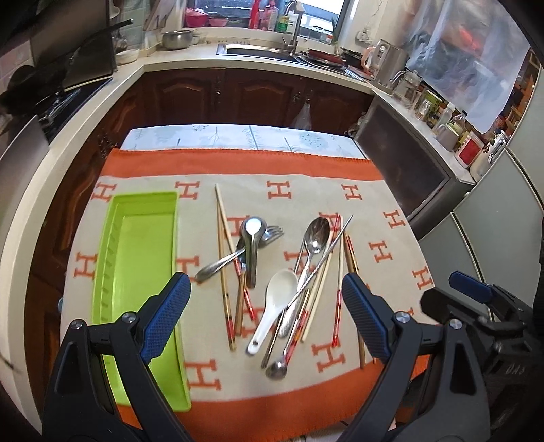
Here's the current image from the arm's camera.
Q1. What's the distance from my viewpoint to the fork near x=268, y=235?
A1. The estimated depth of the fork near x=268, y=235 from the camera is 32.9cm.

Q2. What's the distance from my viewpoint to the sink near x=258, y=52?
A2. The estimated depth of the sink near x=258, y=52 from the camera is 86.4cm.

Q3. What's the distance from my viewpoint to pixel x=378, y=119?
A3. The estimated depth of pixel x=378, y=119 from the camera is 85.3cm.

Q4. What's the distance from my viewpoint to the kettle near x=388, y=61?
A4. The estimated depth of the kettle near x=388, y=61 from the camera is 75.8cm.

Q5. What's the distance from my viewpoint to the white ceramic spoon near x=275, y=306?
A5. The estimated depth of the white ceramic spoon near x=275, y=306 from the camera is 26.5cm.

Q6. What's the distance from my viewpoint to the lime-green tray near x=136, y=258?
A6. The estimated depth of the lime-green tray near x=136, y=258 from the camera is 26.3cm.

